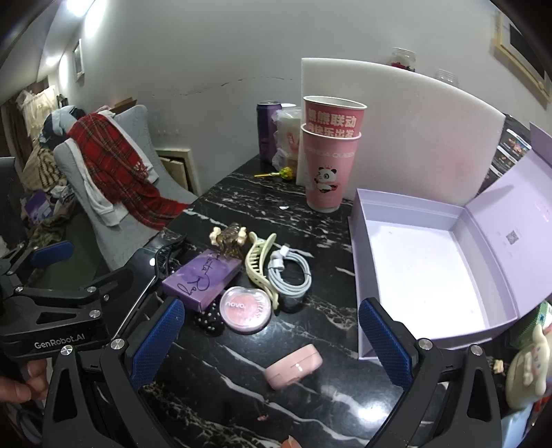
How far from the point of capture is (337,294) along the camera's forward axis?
0.770 feet

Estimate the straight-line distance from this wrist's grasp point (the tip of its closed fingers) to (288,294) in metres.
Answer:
0.09

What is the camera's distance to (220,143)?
741 millimetres

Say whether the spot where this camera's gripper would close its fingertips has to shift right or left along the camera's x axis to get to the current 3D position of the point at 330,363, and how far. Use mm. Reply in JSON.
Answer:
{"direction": "right", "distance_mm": 56}

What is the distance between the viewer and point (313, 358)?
0.469ft

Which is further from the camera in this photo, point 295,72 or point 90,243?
point 90,243

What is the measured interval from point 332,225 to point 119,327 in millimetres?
332

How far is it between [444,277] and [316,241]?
20.7 cm

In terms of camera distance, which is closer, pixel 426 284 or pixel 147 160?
pixel 426 284

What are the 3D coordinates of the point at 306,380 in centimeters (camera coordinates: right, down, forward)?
(3.2, 13.8, 16.6)

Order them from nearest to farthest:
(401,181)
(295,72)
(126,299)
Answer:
(126,299)
(401,181)
(295,72)

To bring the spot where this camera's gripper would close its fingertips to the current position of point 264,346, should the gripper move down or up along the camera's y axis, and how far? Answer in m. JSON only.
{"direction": "down", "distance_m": 0.076}

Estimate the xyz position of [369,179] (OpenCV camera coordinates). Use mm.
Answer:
(163, -94, 323)

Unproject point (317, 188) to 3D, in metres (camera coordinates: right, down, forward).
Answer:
(0.069, -0.071, 0.311)

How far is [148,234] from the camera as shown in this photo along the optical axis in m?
0.71

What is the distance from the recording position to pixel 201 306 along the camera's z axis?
18.7 cm

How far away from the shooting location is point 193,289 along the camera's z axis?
0.20 m

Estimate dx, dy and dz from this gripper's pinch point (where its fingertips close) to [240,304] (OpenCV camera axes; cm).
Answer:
(-3.5, 3.7, 9.0)

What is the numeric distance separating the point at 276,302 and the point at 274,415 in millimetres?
118

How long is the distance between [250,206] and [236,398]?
11.38 inches

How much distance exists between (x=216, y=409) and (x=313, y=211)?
12.24 inches

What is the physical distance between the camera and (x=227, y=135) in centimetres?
70.1

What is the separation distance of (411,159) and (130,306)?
451 millimetres

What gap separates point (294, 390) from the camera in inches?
6.25

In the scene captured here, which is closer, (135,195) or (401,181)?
(401,181)

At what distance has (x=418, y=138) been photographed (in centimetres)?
23.9

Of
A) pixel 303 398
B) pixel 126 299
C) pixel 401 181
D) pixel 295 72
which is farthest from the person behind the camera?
pixel 295 72
